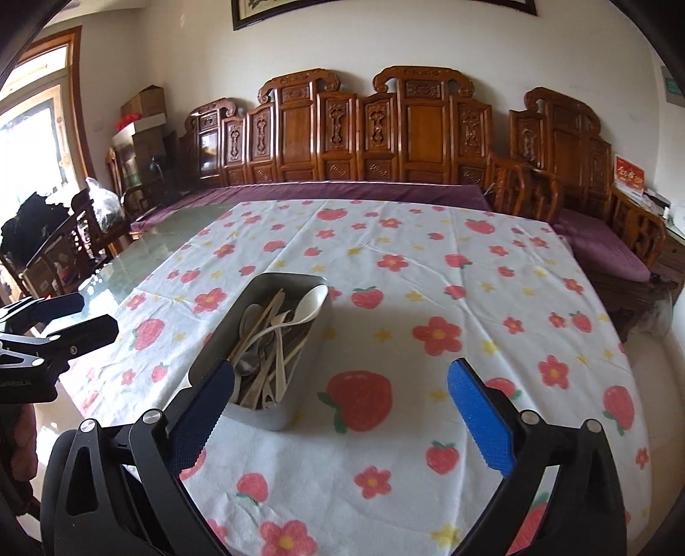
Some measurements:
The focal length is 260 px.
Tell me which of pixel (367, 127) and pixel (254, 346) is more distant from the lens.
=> pixel (367, 127)
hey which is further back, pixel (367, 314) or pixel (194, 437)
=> pixel (367, 314)
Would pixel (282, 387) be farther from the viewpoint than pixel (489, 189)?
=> no
